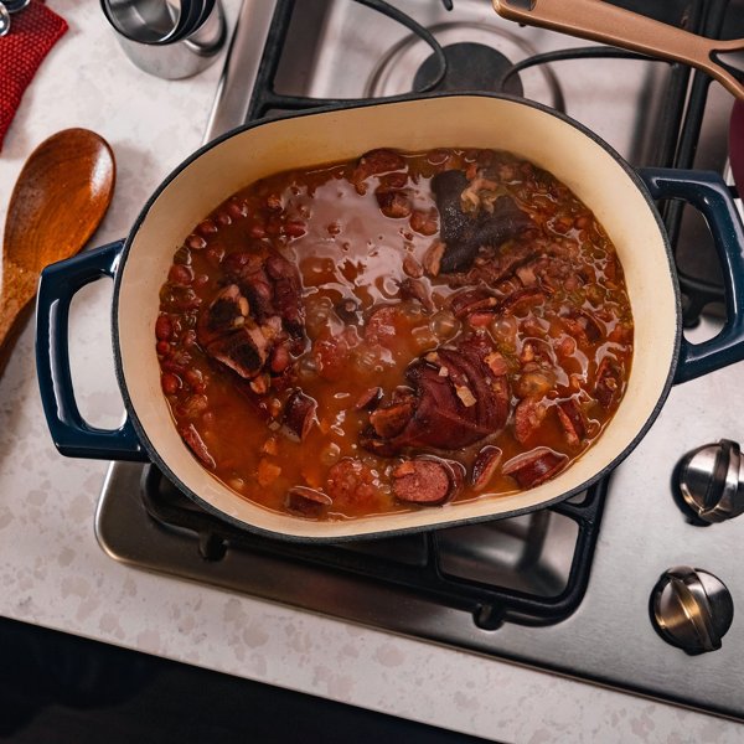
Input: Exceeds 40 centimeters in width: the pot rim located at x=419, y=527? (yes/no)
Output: No
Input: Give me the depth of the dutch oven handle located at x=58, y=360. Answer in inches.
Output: 26.3 inches
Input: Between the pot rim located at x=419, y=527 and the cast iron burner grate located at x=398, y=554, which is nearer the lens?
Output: The pot rim
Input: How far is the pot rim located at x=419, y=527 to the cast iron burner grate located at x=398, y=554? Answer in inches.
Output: 4.6 inches
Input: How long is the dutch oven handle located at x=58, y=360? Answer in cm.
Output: 10.7 centimeters
